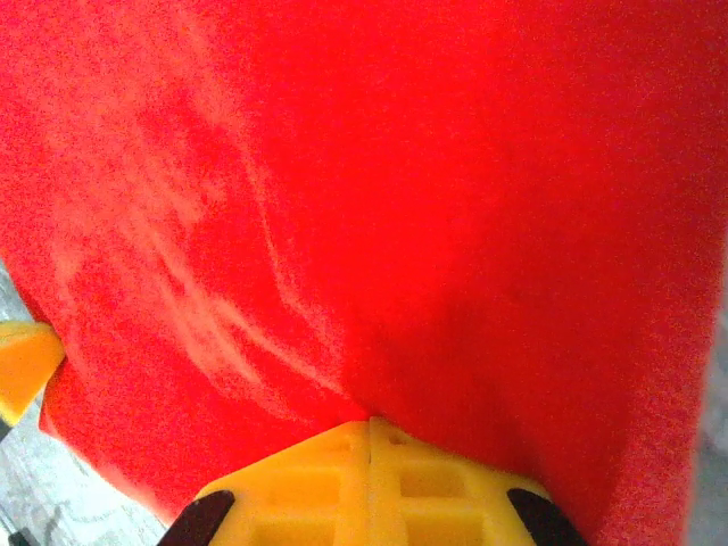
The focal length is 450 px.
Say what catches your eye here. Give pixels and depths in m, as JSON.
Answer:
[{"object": "red cloth", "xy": [375, 193], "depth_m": 0.078}]

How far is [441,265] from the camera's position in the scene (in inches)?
2.90

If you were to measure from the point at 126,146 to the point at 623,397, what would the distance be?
135 millimetres

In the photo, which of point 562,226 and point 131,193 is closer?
point 562,226

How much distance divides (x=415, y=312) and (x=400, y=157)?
2.7 centimetres

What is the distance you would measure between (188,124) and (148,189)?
0.092 ft

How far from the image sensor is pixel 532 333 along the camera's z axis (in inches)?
2.69

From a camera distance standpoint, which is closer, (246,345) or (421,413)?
(421,413)

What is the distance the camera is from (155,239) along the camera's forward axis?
12.8 centimetres

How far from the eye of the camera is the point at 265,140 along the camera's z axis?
88 mm

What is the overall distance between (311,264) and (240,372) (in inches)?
1.77

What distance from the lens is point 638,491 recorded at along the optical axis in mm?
65

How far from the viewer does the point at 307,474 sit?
0.235 feet

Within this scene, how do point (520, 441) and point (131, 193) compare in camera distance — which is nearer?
point (520, 441)

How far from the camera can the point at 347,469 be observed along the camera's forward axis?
0.230ft

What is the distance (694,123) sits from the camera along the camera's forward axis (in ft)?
0.17

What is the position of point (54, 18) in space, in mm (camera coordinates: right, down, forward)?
(-92, -75, 130)

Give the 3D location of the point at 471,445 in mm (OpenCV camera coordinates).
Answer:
(18, 29, 76)
